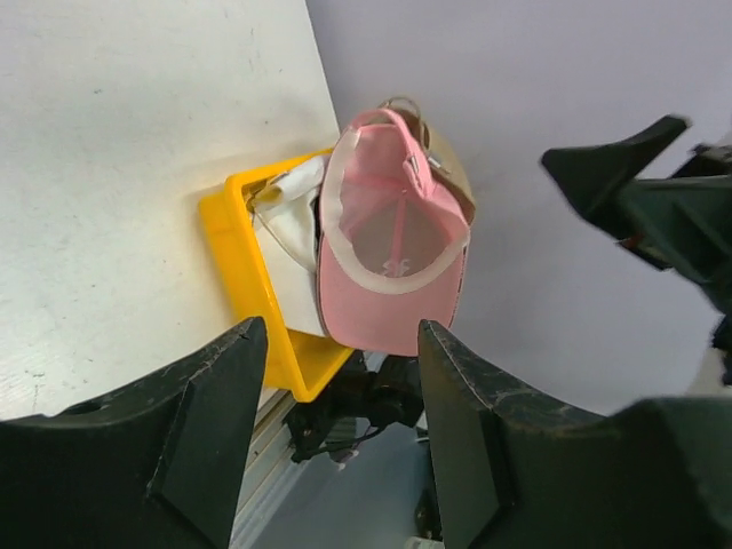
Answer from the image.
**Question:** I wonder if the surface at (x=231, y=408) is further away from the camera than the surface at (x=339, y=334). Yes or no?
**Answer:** no

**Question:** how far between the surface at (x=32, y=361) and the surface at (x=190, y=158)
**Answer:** 23.4cm

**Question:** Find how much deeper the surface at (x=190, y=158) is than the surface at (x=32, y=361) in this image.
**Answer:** 14.2cm

